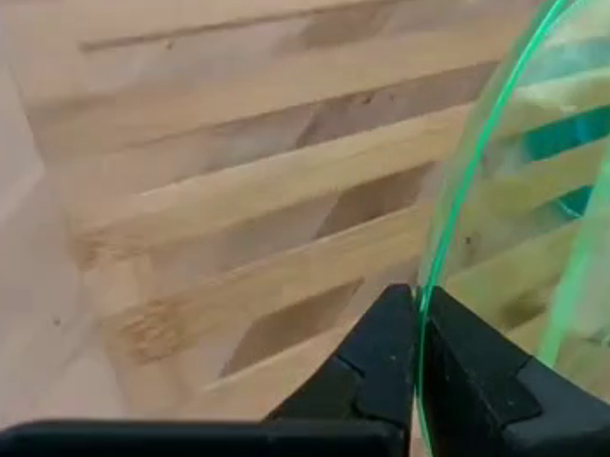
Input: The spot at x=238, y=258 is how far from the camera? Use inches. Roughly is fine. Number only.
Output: 13
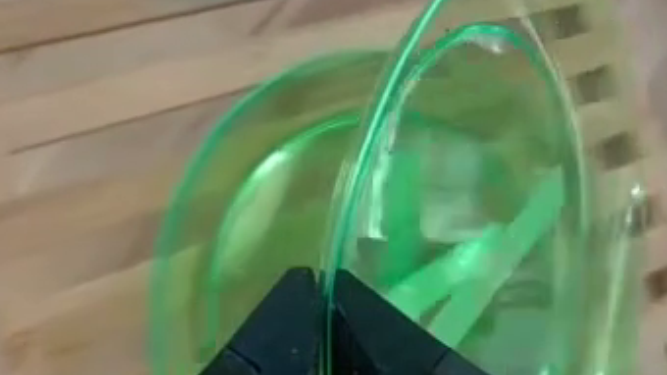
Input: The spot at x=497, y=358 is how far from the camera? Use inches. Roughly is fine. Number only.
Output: 8
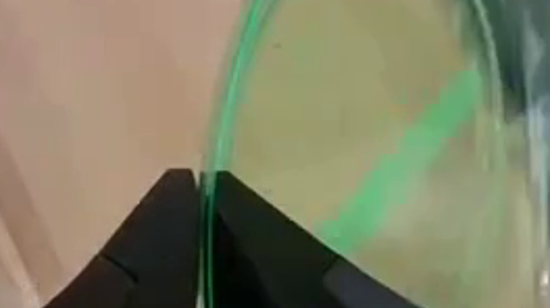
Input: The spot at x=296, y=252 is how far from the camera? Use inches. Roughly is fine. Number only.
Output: 3
